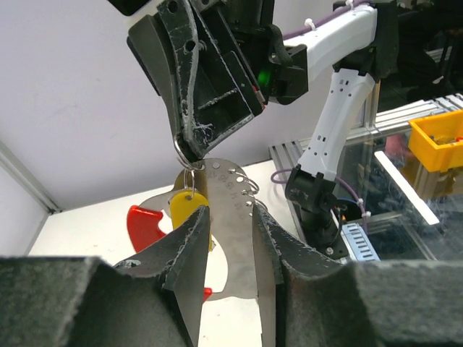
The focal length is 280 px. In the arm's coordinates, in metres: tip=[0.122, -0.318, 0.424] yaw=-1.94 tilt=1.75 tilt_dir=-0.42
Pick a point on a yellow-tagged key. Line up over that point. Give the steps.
Yellow-tagged key: at (184, 204)
Spot straight below the gripper: (238, 227)
Offset right in the image: about -0.025 m
Offset up in the image: about 0.004 m
Image right, in the arm's axes = (cos(yaw), sin(yaw)) = (cos(-1.94), sin(-1.94)) = (-0.361, -0.933)
Image up, in the arm's axes = (-sin(yaw), cos(yaw)) = (0.933, -0.361)
Move = offset right * image right + offset up * image up = -0.025 * (-0.361, -0.933) + 0.004 * (0.933, -0.361) = (0.013, 0.022) m
Target = tip + move = (0.122, -0.318) + (0.013, 0.022) = (0.135, -0.296) m
Length of the move = sqrt(0.013^2 + 0.022^2) = 0.026 m
Lined up before the move (within 0.02 m)? 0.026 >= 0.02, so no
